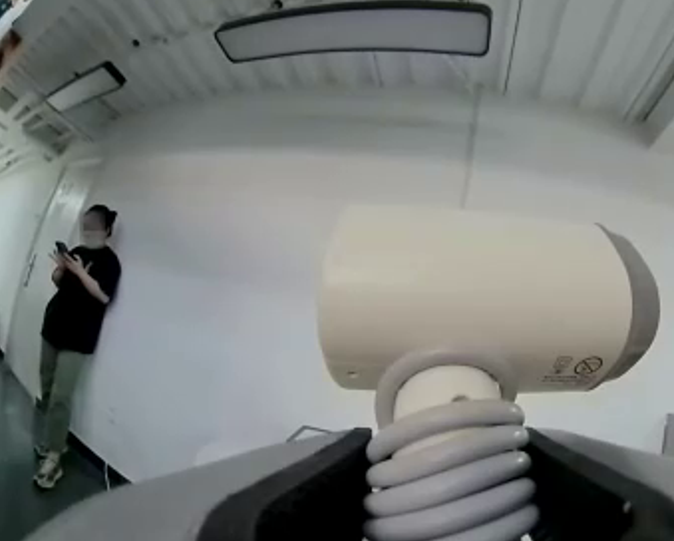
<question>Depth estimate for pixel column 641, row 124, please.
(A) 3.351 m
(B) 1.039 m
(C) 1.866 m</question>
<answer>(B) 1.039 m</answer>
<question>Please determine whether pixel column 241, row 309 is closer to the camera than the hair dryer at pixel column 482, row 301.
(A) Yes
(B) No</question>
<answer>(B) No</answer>
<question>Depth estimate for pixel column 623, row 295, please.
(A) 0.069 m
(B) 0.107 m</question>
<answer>(A) 0.069 m</answer>
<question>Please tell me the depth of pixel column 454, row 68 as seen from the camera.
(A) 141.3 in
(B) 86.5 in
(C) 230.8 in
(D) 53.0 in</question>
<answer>(D) 53.0 in</answer>
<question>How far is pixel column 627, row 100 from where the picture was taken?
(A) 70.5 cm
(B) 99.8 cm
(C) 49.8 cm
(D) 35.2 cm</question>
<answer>(B) 99.8 cm</answer>
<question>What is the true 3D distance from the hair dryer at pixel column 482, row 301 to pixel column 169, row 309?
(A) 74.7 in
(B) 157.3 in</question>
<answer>(A) 74.7 in</answer>
